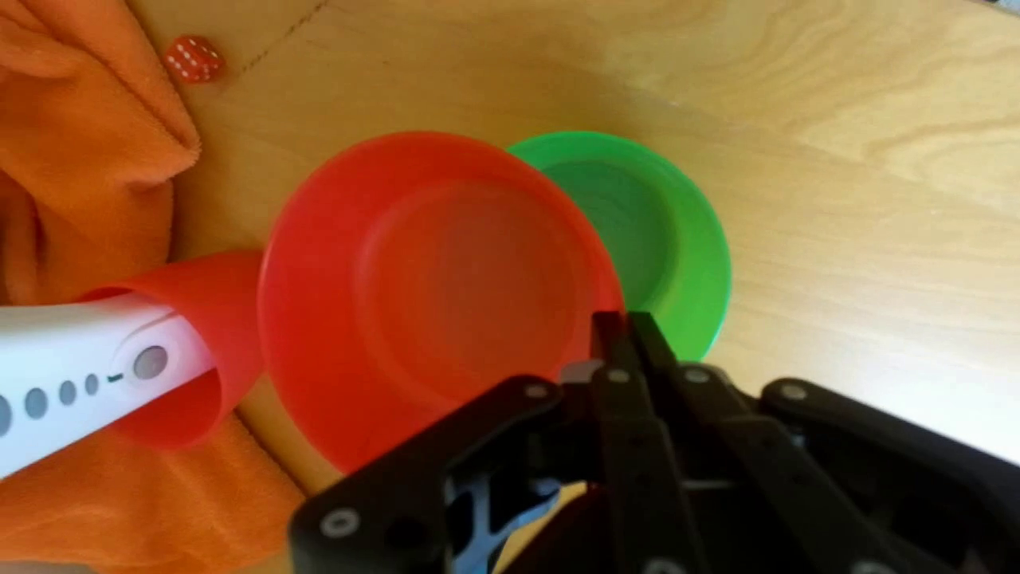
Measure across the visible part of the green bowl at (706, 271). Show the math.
Physical span ≈ 9.7 cm
Edges: (575, 132), (721, 326)
Span in the image = √((721 − 575)² + (326 − 132)²) = 243 px
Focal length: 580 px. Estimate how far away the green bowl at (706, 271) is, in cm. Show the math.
Distance = focal length × physical span / span in the image = 580 × 9.7 / 243 = 23.2 cm
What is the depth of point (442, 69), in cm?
25.9
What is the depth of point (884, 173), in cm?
24.2
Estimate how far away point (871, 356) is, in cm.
27.0
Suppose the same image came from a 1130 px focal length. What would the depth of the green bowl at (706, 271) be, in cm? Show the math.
Distance = focal length × physical span / span in the image = 1130 × 9.7 / 243 = 45.1 cm
